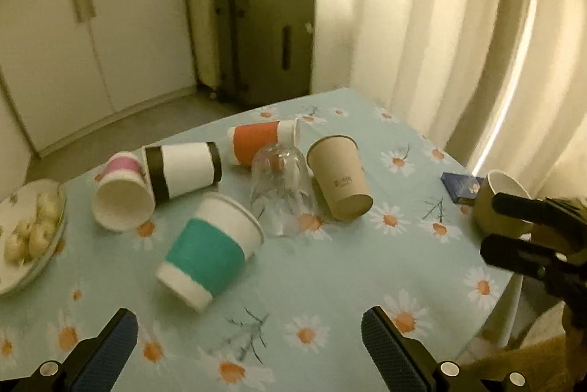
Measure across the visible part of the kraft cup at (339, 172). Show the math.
Physical size ≈ 10.3 cm
Opposite edges: (324, 137), (359, 217)
Size in the image = sqrt((359 - 324)^2 + (217 - 137)^2) = 87 px
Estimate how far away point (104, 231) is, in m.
0.320
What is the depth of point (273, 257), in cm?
29.1
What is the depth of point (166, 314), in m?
0.254
